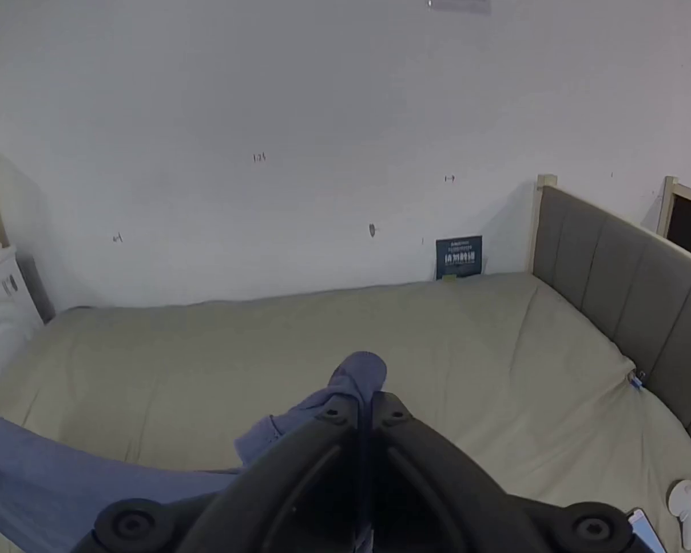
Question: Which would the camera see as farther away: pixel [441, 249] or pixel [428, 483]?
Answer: Pixel [441, 249]

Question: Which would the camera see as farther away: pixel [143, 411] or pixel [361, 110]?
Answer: Pixel [361, 110]

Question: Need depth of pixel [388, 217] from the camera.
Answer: 105.6 cm

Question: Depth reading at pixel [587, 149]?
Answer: 93.4 cm

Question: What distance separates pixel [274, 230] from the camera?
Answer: 106.6 cm

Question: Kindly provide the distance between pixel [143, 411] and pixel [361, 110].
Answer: 101.6 cm

